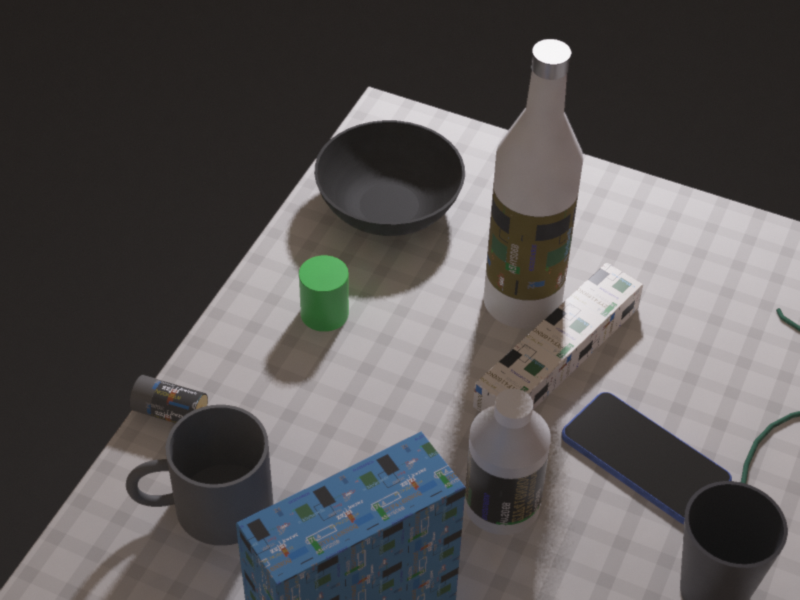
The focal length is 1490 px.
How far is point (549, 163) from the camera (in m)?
1.259
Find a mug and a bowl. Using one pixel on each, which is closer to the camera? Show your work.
Mug: at (212, 459), depth ≈ 128.3 cm
Bowl: at (389, 176), depth ≈ 153.3 cm
Depths: 128.3 < 153.3
Answer: mug
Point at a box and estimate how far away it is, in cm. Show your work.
Pixel: (563, 338)
Edge pixels: (539, 325), (577, 366)
Span in pixels = √((577 - 539)² + (366 - 325)²) = 56 px
True span ≈ 5.2 cm
Distance = focal length × true span / span in pixels = 1490 × 5.2 / 56 = 138.4 cm
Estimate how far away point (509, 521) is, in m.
1.238
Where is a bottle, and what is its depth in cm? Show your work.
Pixel: (534, 200)
Edge pixels: (494, 179), (578, 189)
Span in pixels = √((578 - 494)² + (189 - 179)²) = 85 px
True span ≈ 7.3 cm
Distance = focal length × true span / span in pixels = 1490 × 7.3 / 85 = 128.0 cm
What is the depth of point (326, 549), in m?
1.007
